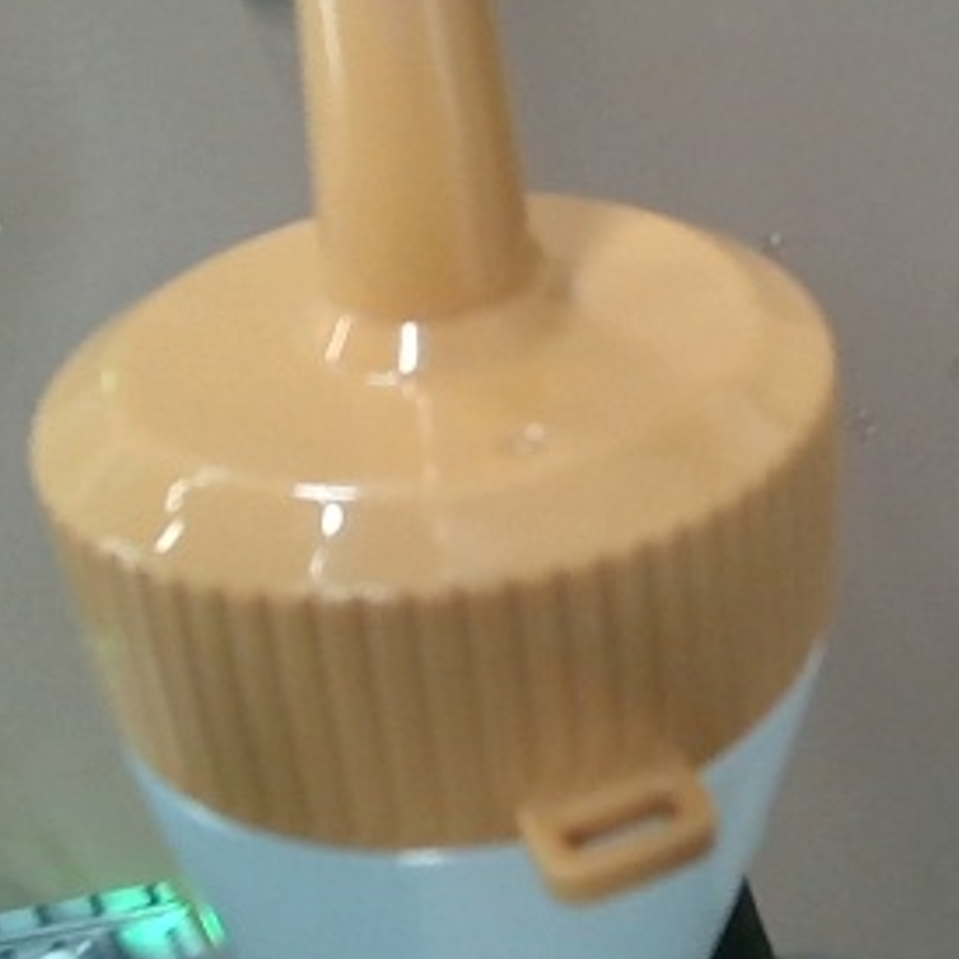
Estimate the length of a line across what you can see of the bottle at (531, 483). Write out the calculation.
True size ≈ 5.4 cm
Endpoints: (64, 364), (831, 560)
Size in the image = √((831 − 64)² + (560 − 364)²) = 792 px
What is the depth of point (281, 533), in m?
0.079
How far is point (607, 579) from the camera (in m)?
0.082
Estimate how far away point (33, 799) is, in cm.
66.1
